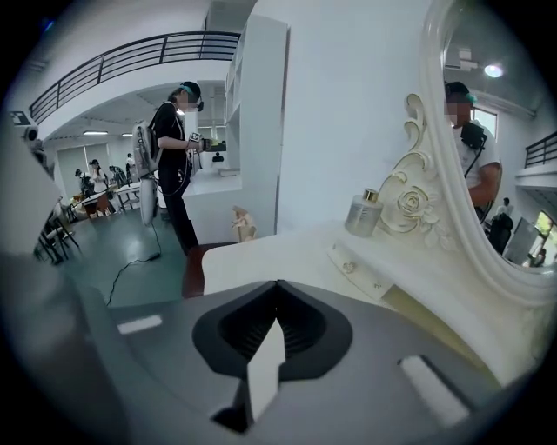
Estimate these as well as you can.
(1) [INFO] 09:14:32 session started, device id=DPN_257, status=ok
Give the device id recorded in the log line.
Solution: The device id is DPN_257.
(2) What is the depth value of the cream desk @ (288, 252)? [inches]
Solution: Roughly 14.3 in.
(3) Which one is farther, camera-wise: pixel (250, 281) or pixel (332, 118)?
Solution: Pixel (332, 118).
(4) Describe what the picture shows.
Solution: A gripper faces a white dressing table with an ornate mirror, while a person wearing a backpack stands nearby and others are at tables in the background of a large room.
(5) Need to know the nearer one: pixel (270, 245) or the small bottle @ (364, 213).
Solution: The small bottle @ (364, 213).
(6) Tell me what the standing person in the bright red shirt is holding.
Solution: The standing person's shirt is black, not red, and they are holding a dark device in front of them.
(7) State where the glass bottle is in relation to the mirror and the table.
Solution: The glass bottle is on the white dressing table, next to the ornate mirror frame.
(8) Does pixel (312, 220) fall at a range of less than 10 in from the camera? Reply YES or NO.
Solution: NO.
